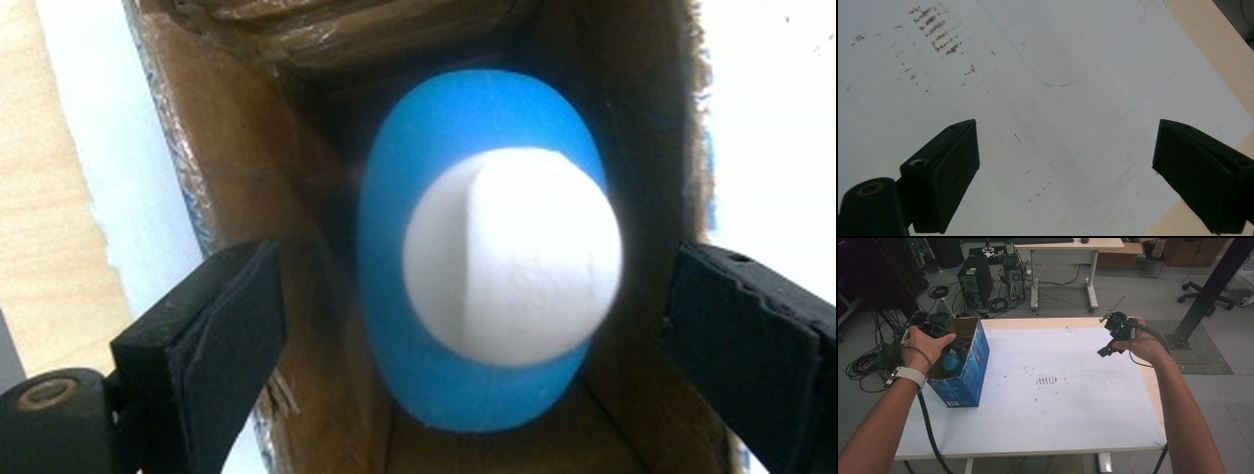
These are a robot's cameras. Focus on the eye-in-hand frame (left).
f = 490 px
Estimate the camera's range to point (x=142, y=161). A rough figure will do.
27 centimeters
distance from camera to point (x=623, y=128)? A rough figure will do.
12 centimeters
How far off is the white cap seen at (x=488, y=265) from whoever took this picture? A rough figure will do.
7 centimeters
